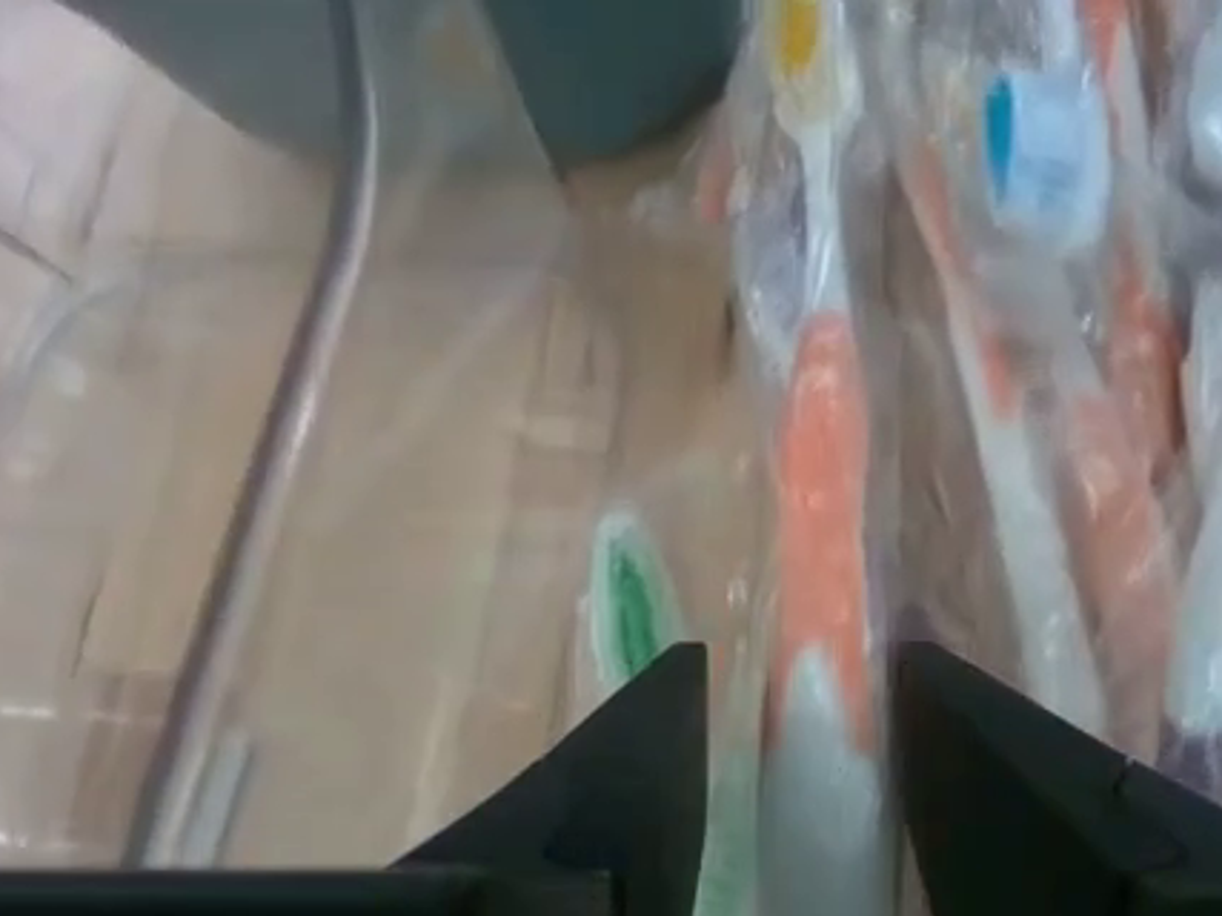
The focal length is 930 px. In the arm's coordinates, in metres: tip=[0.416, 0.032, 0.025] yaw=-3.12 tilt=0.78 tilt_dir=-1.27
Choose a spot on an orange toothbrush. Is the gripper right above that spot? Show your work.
Orange toothbrush: at (817, 530)
Spot straight below the gripper: (815, 685)
Offset right in the image ~ 0.002 m
Offset up in the image ~ 0.017 m
Image right, in the arm's axes = (cos(yaw), sin(yaw)) = (cos(-3.12), sin(-3.12)) = (-1.000, -0.022)
Image up, in the arm's axes = (-sin(yaw), cos(yaw)) = (0.022, -1.000)
Move = offset right * image right + offset up * image up = 0.002 * (-1.000, -0.022) + 0.017 * (0.022, -1.000) = (-0.002, -0.017) m
Goal = tip + move = (0.416, 0.032) + (-0.002, -0.017) = (0.414, 0.015) m
Length of the move = sqrt((-0.002)**2 + (-0.017)**2) = 0.017 m
Lined up (within 0.02 m)? 0.017 < 0.02, so yes
